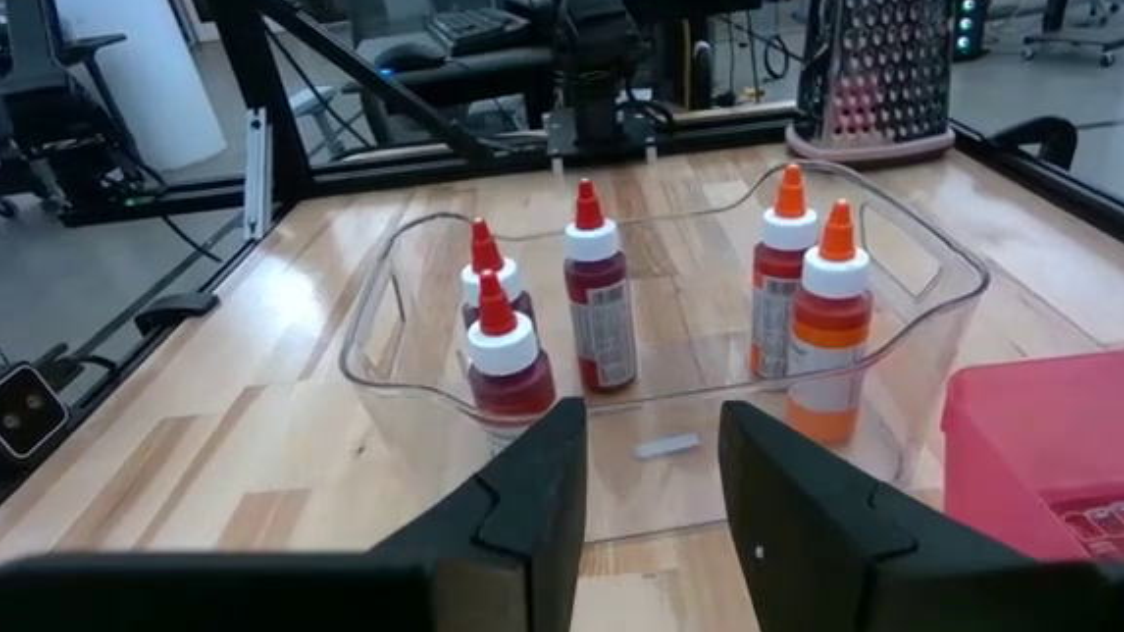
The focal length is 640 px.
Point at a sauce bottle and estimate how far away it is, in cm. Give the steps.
Pixel: (597, 273)
Edge pixels: (568, 288), (626, 280)
Apparent size = √((626 - 568)² + (288 - 280)²) = 59 px
Real size ≈ 3.1 cm
Depth = focal length · real size / apparent size = 640 · 3.1 / 59 = 33.6 cm
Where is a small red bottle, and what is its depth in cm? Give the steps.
Pixel: (509, 375)
Edge pixels: (469, 351), (537, 337)
Apparent size = √((537 - 469)² + (351 - 337)²) = 69 px
Real size ≈ 2.7 cm
Depth = focal length · real size / apparent size = 640 · 2.7 / 69 = 25.0 cm
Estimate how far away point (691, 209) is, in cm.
60.3
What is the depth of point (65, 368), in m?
0.421
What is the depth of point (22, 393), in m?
0.368
